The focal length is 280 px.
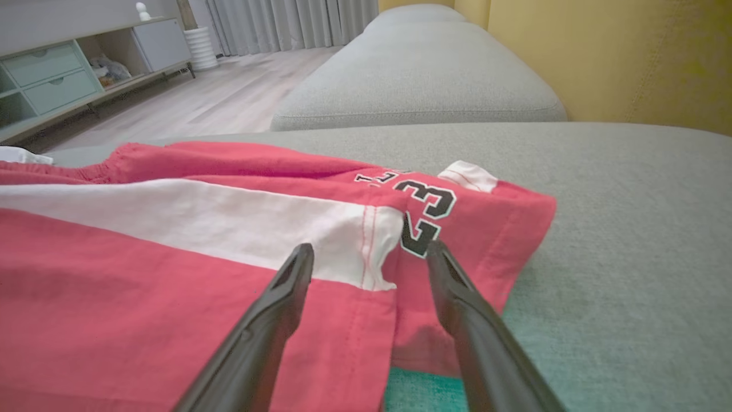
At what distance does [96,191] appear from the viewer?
14.3 cm

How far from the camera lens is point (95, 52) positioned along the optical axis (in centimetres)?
196.4

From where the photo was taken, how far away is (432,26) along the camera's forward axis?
1.05m

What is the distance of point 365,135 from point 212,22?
4010 mm

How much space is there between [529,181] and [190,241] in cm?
22.7

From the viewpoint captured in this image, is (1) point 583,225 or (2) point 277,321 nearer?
(2) point 277,321

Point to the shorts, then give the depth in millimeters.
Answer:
(171, 275), 132 millimeters

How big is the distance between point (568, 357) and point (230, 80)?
2.79 m

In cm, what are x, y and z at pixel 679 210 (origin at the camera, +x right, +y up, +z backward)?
(20.8, 1.2, -17.7)

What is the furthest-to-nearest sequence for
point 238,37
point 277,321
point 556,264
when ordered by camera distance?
point 238,37, point 556,264, point 277,321

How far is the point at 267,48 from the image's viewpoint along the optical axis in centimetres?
322.8

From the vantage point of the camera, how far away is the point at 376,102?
1.647 ft

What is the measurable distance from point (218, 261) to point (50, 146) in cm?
234.5

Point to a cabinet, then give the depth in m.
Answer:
[58,75], 1.516 m

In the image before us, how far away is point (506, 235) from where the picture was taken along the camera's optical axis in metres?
0.13

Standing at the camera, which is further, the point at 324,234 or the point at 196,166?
the point at 196,166

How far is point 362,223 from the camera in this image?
0.12m

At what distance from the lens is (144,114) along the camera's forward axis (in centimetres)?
182.5

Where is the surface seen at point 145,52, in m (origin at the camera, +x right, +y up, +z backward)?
(-1.656, 1.327, -2.038)
